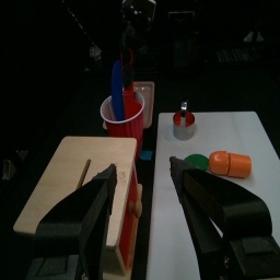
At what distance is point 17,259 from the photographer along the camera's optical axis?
299mm

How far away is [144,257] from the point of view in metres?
0.272

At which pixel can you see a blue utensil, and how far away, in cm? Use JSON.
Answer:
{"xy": [118, 86], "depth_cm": 36.9}

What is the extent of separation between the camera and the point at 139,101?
37.6 centimetres

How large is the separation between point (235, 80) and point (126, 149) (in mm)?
442

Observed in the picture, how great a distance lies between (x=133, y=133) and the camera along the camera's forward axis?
1.144ft

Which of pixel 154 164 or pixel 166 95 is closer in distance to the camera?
pixel 154 164

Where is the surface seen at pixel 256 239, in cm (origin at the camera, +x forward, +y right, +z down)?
(7.1, 4.9, 3.1)

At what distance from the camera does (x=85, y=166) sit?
0.886ft

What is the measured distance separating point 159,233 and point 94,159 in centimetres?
14.3

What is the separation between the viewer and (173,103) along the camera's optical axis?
1.659ft

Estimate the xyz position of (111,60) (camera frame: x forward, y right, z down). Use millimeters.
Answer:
(719, -124, -255)

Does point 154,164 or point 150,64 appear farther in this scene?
point 150,64

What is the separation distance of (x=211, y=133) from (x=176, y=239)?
217mm

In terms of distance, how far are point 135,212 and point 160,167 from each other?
0.105 m

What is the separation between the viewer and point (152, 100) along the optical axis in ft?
1.683

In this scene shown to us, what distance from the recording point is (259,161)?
0.348 meters

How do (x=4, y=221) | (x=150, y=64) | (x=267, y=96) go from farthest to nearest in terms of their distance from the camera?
(x=150, y=64)
(x=267, y=96)
(x=4, y=221)
